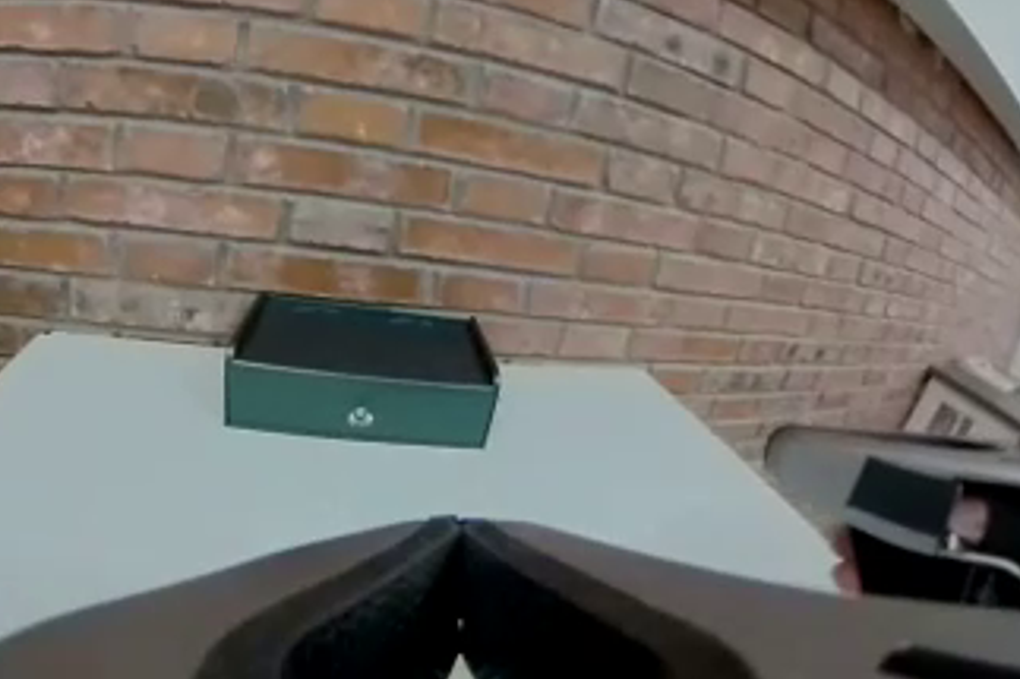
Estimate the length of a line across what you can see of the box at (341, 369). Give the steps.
True size: about 23.6 cm
Endpoints: (229, 358), (496, 385)
Apparent size = sqrt((496 - 229)^2 + (385 - 358)^2) = 268 px
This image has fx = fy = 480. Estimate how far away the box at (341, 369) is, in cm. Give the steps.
Depth = focal length * true size / apparent size = 480 * 23.6 / 268 = 42.3 cm
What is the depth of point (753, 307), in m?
0.730
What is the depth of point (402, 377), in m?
0.416
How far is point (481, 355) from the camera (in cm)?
47.8
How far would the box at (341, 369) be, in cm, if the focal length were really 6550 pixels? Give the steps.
Depth = focal length * true size / apparent size = 6550 * 23.6 / 268 = 576.8 cm
